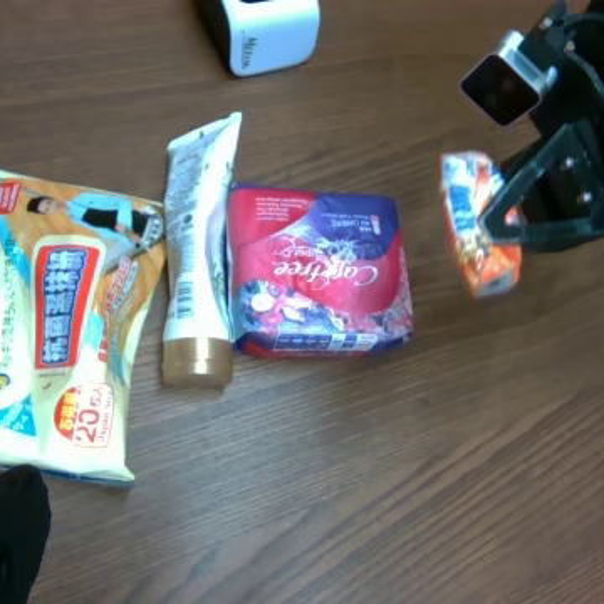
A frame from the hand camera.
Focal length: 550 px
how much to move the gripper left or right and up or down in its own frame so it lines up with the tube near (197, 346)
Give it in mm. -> Move the gripper 83 mm left and 111 mm down.
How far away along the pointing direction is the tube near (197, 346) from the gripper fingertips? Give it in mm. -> Around 238 mm forward.
